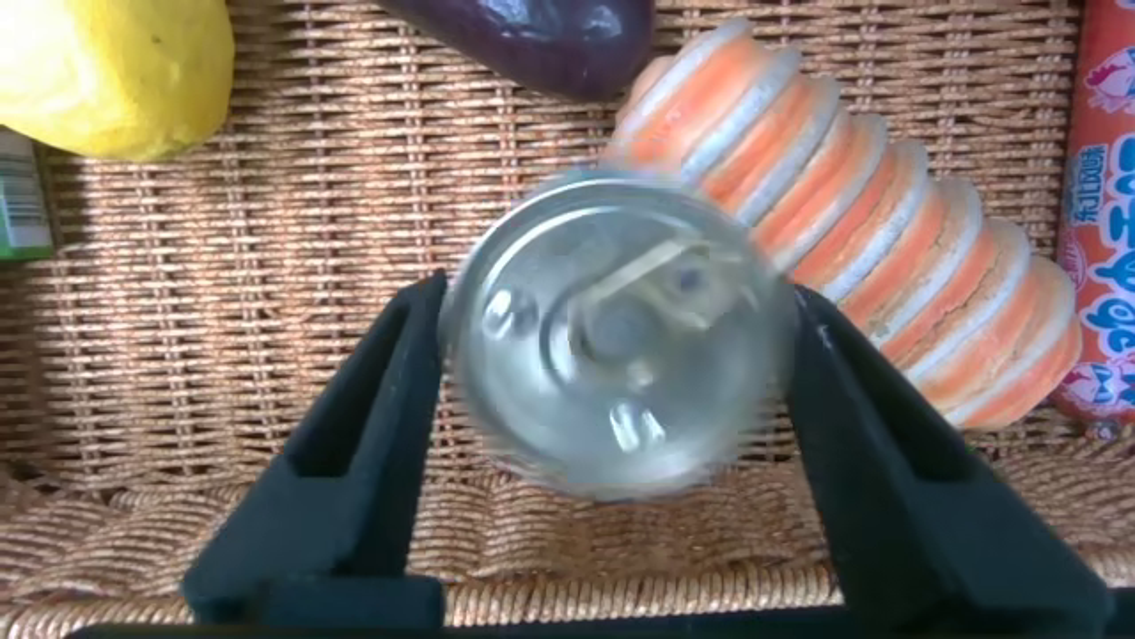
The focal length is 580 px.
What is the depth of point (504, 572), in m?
0.148
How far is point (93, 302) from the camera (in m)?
0.186
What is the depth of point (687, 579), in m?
0.142
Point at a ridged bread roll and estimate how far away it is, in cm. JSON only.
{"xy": [852, 231], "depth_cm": 14.5}
